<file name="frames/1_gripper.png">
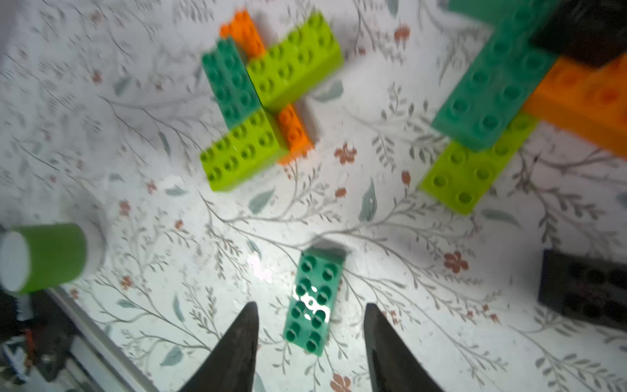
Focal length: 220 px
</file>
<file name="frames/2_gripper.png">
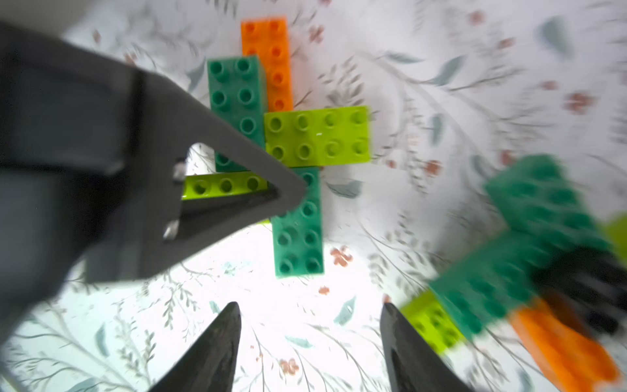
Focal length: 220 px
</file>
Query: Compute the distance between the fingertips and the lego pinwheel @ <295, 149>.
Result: 8.4cm
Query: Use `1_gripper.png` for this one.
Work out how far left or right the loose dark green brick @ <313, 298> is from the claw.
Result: 0.1cm right
